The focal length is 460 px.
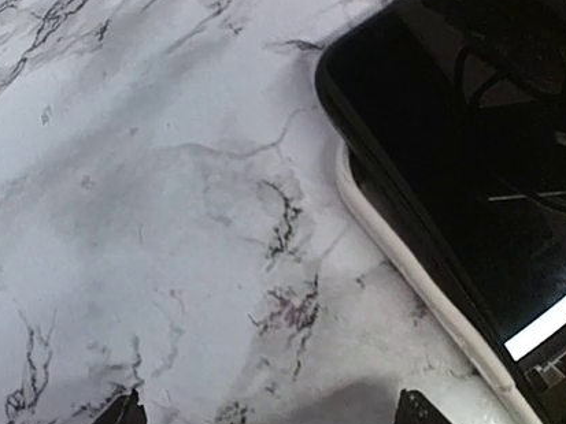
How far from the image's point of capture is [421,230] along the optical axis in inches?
3.94

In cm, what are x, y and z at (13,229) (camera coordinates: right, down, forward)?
(-7.8, 0.6, 11.8)

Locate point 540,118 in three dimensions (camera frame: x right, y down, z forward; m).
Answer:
(0.063, -0.022, 0.099)

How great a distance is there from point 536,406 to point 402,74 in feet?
0.28

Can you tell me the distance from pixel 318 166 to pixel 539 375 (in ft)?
0.24

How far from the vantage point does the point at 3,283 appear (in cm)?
11.5

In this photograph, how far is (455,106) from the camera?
0.10m

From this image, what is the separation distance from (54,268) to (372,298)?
0.08 metres

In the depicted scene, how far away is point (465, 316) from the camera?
0.324 ft

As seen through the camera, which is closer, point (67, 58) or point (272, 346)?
point (272, 346)

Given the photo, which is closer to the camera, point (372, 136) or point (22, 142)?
point (372, 136)

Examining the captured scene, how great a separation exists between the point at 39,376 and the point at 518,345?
12.0 cm

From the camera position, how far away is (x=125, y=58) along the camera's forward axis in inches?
4.98

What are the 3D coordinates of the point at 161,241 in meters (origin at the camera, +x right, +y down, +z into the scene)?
(-0.031, 0.008, 0.114)

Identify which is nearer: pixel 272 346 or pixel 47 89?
pixel 272 346

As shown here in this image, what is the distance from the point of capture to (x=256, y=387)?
104mm

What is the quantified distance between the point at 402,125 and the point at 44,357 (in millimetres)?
109

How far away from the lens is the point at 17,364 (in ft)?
0.36

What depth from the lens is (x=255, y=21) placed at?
0.412 feet

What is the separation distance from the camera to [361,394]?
0.335 feet
